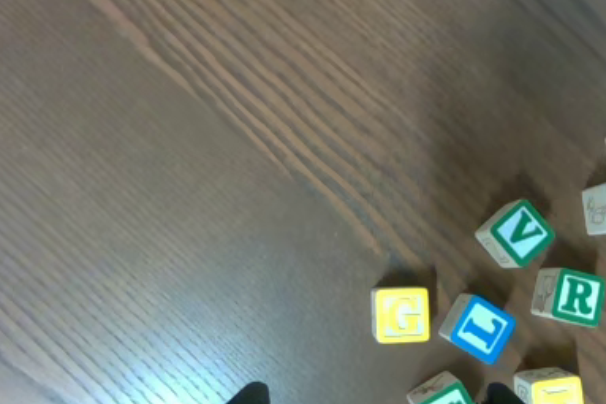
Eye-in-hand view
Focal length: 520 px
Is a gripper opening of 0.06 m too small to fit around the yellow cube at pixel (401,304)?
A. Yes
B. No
B
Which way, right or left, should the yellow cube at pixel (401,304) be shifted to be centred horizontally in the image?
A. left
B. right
A
